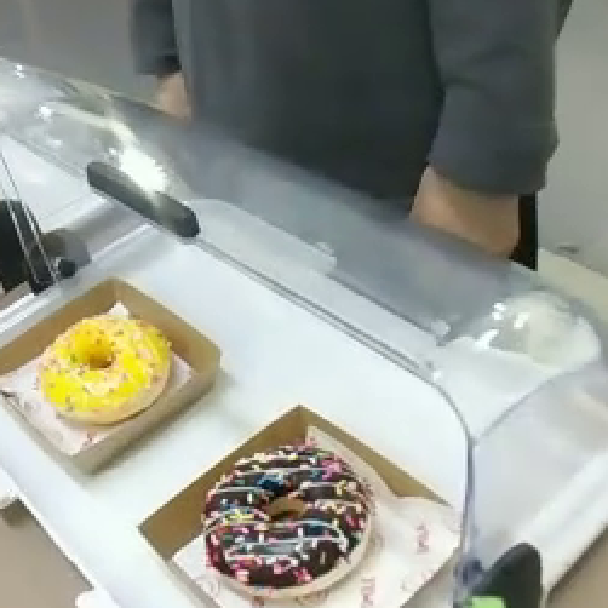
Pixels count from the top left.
How much is the width of the chocolate donut at [287, 517]? No need to be exact. About 9 centimetres
What is the Euclidean distance between the yellow donut at [102, 376] and the chocolate donut at [287, 517]? No need to be exact. About 18 centimetres
Need depth of the chocolate donut at [287, 517] from the camera. No need to be exact. About 46 centimetres
